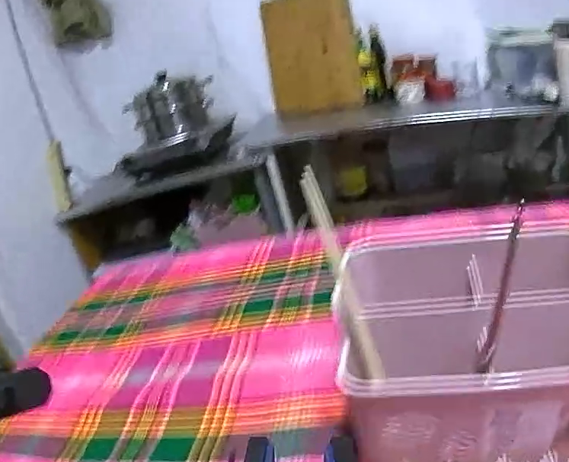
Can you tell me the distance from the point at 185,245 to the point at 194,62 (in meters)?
0.727

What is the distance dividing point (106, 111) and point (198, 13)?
0.551m

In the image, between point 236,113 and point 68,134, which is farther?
point 236,113

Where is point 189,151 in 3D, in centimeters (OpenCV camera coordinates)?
(-27.7, -24.2, 135.8)

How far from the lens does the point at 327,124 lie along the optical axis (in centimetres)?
136.2

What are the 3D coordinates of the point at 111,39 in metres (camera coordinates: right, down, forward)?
(-0.676, -0.798, 1.690)

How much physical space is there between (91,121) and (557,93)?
1604 mm

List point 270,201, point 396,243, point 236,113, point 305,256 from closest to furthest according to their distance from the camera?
point 396,243 < point 305,256 < point 270,201 < point 236,113

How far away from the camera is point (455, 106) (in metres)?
1.270

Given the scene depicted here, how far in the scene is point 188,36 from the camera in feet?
5.449

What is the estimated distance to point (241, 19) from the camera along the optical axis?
1.606 meters

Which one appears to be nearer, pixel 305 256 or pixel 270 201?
pixel 305 256

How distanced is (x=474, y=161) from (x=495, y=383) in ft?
4.864

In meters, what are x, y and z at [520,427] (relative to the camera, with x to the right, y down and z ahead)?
(0.120, 0.094, 0.199)

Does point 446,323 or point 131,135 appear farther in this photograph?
point 131,135

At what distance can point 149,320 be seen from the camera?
22.25 inches

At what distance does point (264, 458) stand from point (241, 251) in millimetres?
598

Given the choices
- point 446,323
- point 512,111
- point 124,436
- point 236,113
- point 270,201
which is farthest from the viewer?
point 236,113

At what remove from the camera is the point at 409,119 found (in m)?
1.227

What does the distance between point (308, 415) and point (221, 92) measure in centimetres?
156.3

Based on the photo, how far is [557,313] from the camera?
0.219 metres

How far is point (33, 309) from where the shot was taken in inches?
53.24

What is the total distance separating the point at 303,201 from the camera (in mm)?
1622
